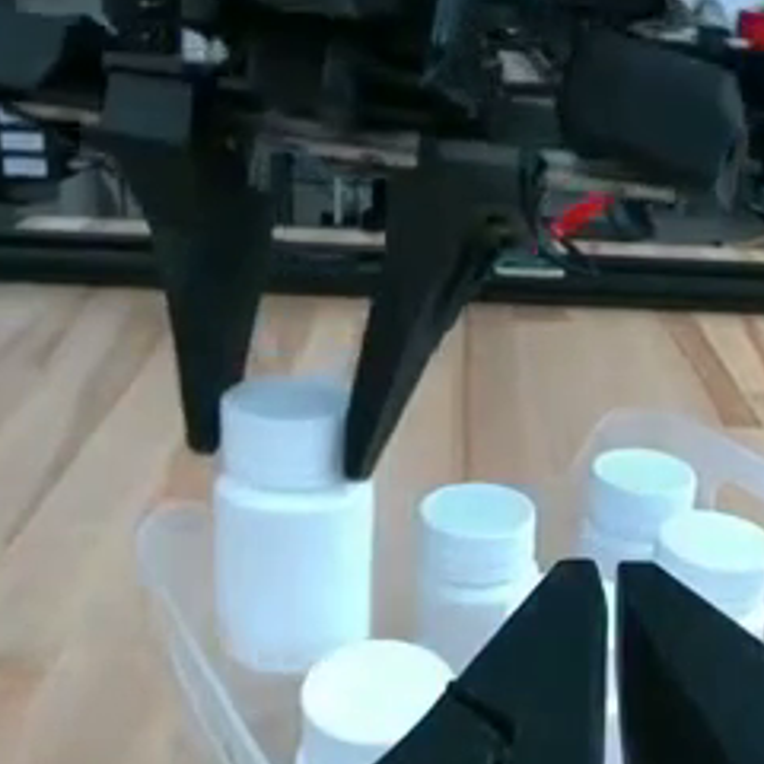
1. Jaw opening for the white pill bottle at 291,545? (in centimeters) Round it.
4 cm
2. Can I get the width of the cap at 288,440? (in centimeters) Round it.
3 cm
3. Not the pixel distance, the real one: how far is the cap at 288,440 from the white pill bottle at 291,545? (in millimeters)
27 mm
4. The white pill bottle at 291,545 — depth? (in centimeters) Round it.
25 cm
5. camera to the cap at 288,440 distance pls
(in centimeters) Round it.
25 cm
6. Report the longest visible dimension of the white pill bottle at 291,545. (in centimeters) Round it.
8 cm
